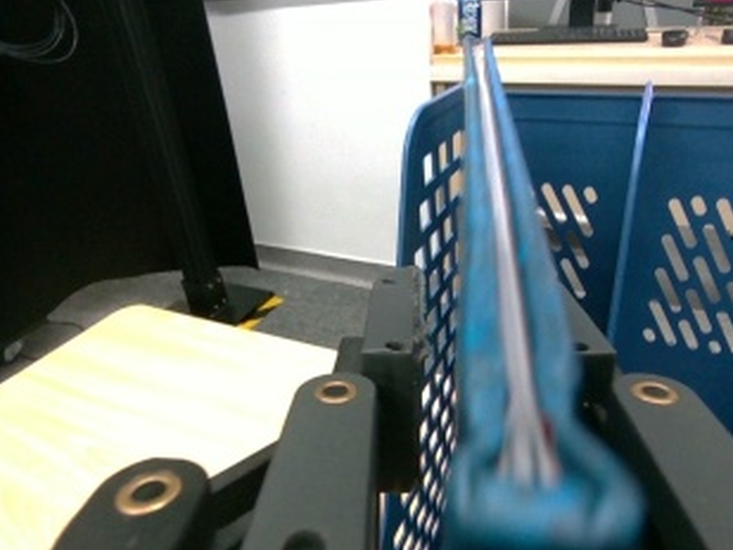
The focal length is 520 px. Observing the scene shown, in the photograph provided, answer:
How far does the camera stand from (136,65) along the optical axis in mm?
1391

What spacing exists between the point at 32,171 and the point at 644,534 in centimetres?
169.8

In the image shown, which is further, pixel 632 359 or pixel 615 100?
pixel 632 359

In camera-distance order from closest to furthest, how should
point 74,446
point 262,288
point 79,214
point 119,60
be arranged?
point 74,446, point 119,60, point 79,214, point 262,288

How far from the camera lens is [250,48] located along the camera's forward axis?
160.6 centimetres

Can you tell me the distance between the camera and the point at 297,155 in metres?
1.72

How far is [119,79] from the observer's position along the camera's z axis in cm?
151.5

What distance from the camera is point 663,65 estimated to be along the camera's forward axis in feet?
3.69

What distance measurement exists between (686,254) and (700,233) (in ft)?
0.04

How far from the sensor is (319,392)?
0.237 ft

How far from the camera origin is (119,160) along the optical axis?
1.62m

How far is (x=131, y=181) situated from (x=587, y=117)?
1.67 m

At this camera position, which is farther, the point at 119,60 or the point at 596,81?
the point at 119,60

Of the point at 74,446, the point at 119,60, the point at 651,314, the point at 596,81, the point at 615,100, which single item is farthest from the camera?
the point at 119,60

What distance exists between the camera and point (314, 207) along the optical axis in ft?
5.91

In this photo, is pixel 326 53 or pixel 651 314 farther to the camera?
pixel 326 53

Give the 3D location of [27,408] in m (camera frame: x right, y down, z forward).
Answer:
(-0.308, 0.123, 0.502)

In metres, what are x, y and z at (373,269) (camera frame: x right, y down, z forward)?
(0.030, -0.020, 1.791)

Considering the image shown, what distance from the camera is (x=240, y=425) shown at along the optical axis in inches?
17.65

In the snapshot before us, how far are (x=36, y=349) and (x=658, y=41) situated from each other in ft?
6.58

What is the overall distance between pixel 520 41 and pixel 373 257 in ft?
2.67

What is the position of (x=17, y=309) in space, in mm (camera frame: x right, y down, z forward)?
(-963, 96, 1530)

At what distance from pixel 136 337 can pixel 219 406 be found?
17.1cm
